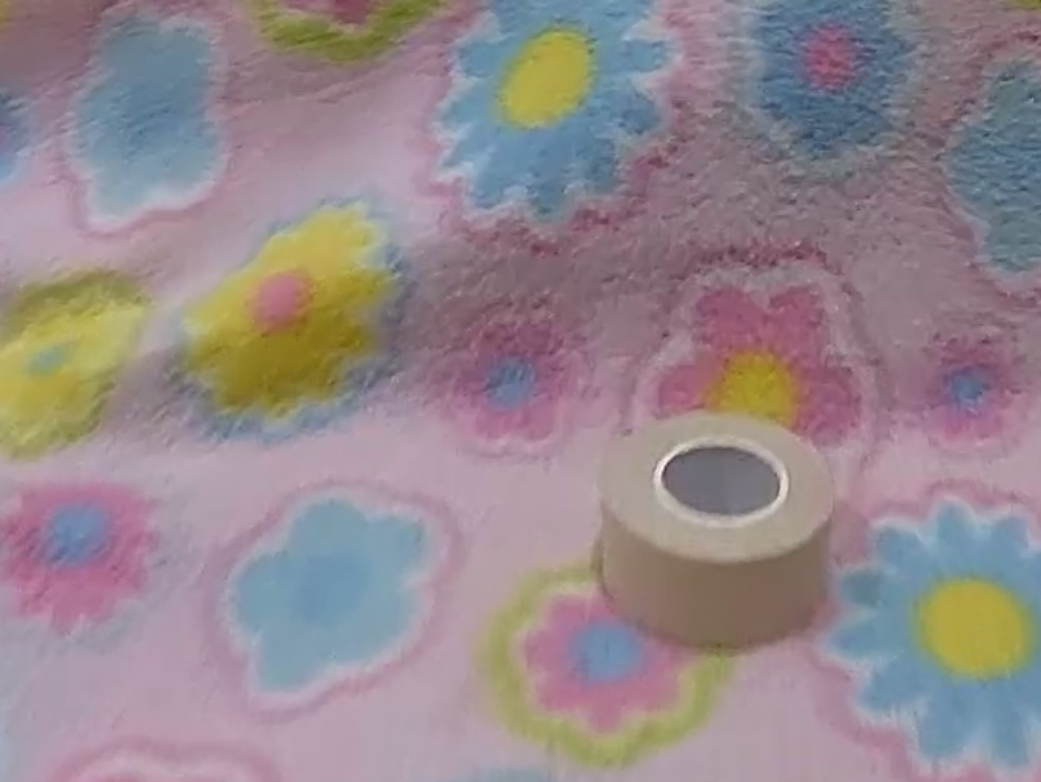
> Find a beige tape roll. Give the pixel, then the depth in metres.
<716, 552>, 0.216 meters
